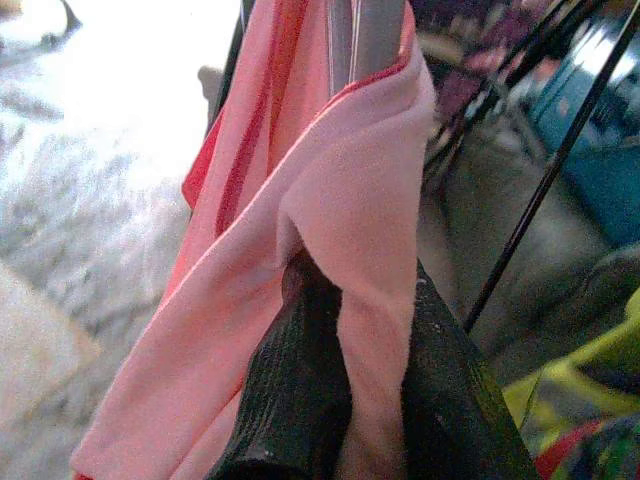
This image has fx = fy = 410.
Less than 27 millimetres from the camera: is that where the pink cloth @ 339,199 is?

No.

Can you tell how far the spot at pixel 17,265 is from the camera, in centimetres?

~78.5 centimetres.

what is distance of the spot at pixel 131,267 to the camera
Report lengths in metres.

~0.853 metres.

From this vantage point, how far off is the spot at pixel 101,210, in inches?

~36.6 inches.

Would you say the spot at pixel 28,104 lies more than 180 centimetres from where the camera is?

No.

